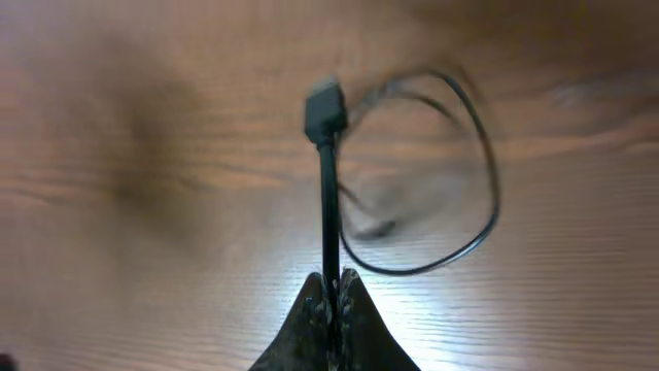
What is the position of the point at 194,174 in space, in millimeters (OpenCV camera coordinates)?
(-122, -9, 308)

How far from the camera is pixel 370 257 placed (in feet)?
0.898

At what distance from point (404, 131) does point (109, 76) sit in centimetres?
28.7

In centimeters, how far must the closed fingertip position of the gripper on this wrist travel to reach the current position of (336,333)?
3.1

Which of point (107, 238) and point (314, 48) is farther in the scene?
point (107, 238)

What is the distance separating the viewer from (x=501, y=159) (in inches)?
9.69

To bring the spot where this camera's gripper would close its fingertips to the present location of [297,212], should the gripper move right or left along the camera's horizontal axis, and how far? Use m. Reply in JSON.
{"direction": "left", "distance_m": 0.025}

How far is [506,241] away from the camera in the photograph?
9.78 inches

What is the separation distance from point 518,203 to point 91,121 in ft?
1.296

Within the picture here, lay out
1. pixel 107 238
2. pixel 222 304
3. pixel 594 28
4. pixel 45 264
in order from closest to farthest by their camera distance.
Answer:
pixel 594 28, pixel 222 304, pixel 107 238, pixel 45 264

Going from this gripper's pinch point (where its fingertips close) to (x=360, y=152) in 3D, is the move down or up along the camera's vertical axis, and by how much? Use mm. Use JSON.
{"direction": "up", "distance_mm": 61}

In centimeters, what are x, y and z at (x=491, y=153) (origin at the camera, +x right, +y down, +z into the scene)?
(12.3, -2.3, 24.7)

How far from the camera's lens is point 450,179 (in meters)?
0.256

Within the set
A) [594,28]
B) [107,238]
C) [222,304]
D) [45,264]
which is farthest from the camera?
[45,264]

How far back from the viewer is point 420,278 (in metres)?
0.265

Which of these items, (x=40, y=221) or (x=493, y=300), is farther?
(x=40, y=221)

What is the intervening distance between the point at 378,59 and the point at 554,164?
0.151 m

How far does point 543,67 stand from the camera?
23.6cm

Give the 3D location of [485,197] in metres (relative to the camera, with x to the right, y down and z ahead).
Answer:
(0.119, 0.010, 0.250)

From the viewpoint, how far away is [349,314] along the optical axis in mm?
70

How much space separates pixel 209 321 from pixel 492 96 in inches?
12.20

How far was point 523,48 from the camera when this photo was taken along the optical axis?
9.39 inches

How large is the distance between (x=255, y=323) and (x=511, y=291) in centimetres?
21.4

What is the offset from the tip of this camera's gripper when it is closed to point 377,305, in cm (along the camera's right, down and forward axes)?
(4.2, 6.5, 17.9)

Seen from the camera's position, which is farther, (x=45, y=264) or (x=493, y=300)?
(x=45, y=264)

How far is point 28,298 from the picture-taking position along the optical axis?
14.38 inches

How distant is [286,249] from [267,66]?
0.519ft
